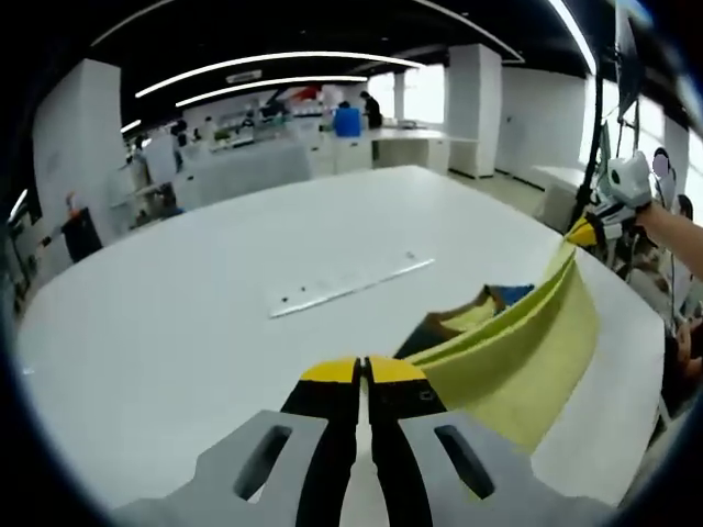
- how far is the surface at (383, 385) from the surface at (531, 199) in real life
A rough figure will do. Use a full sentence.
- The segment joining the surface at (531, 199) and the surface at (383, 385) has a length of 13 ft.
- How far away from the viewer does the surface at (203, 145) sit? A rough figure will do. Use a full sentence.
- The distance between the lens and the surface at (203, 145) is 5 ft.
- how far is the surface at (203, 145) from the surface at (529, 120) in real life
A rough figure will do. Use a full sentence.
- The 3D distance between the surface at (529, 120) and the surface at (203, 145) comes to 16 ft.
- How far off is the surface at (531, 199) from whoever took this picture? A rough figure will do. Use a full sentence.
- From the viewpoint of this photo, the surface at (531, 199) is 10 ft away.
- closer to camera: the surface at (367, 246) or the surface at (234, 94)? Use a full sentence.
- Between the surface at (367, 246) and the surface at (234, 94), the one more in the foreground is the surface at (367, 246).
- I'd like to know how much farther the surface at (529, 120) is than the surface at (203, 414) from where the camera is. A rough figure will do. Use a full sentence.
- The extra depth of the surface at (529, 120) over the surface at (203, 414) is 9 ft.
